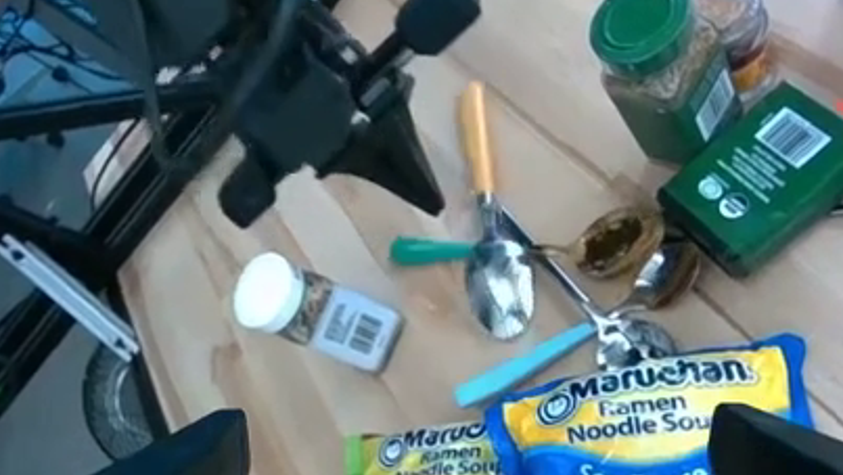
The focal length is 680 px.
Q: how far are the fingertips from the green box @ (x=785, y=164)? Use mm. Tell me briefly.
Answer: 275 mm in a straight line.
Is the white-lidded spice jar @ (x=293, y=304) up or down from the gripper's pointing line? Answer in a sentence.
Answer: Shift down.
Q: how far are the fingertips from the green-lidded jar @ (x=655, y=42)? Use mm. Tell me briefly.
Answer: 242 mm in a straight line.
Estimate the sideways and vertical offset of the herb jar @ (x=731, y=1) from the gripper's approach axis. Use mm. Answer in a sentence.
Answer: Shift 133 mm right and 89 mm up.
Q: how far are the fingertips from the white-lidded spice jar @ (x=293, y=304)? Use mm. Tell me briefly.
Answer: 282 mm in a straight line.
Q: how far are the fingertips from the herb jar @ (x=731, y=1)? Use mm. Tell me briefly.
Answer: 311 mm in a straight line.
